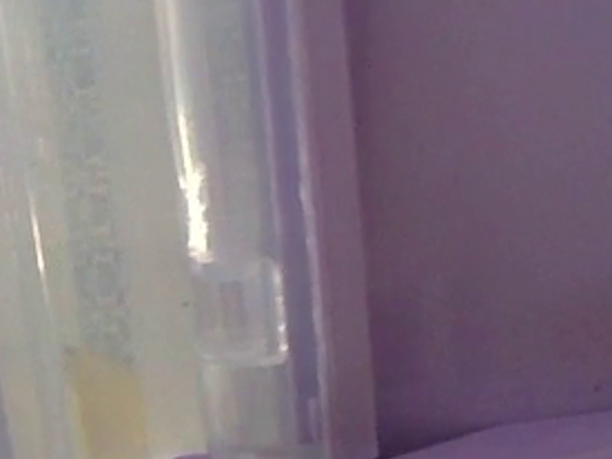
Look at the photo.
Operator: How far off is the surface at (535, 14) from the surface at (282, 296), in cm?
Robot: approx 3.4 centimeters
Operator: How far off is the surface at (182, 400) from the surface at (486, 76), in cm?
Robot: approx 4.4 centimeters
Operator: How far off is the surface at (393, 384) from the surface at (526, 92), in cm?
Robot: approx 3.0 centimeters
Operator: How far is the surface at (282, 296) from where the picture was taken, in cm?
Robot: Estimated at 7.9 centimeters.
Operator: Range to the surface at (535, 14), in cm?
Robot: It's about 8.1 centimeters away.
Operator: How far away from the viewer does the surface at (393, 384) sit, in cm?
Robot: 8.4 centimeters, roughly.
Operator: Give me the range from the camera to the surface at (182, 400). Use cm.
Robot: Estimated at 9.0 centimeters.
